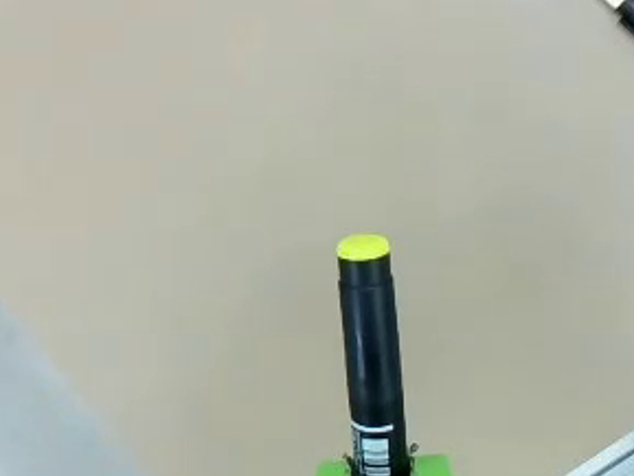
nearer to lens (the yellow-tipped black pen at pixel (369, 374) / the surface at (180, 400))	The yellow-tipped black pen at pixel (369, 374)
viewer distance to the surface at (334, 358)	418mm
true distance the yellow-tipped black pen at pixel (369, 374) to the surface at (406, 347)	287mm
straight-line distance the surface at (481, 437) to the surface at (334, 358)	92mm
